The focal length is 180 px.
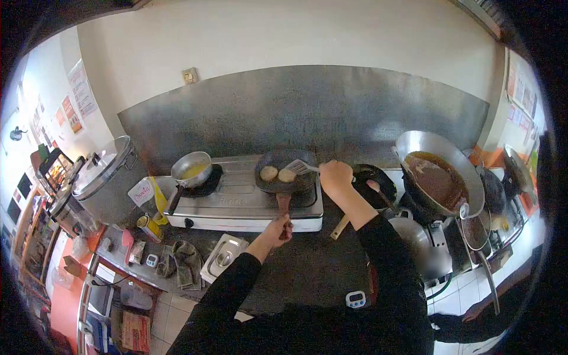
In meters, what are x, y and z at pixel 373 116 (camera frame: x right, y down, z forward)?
(0.544, -0.328, 0.844)

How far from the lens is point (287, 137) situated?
3.235ft

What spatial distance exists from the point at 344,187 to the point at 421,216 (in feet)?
1.70

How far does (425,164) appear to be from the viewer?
2.140ft

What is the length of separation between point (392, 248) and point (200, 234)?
0.78m

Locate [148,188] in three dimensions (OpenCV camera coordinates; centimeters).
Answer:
(-58.1, 5.6, 70.1)

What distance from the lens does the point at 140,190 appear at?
675 millimetres

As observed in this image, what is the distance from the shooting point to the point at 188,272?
591mm

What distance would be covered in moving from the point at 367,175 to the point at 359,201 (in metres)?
0.59

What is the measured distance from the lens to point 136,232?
2.307 feet

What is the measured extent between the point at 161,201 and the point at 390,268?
102.0 centimetres

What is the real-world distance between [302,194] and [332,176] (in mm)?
298

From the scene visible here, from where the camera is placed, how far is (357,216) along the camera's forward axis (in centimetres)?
35.1

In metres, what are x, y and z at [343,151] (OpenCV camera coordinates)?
(0.409, -0.147, 1.006)

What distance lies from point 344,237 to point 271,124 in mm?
672

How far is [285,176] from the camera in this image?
717 millimetres

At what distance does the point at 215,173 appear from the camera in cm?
81.7

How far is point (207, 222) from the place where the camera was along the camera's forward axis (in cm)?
73.4
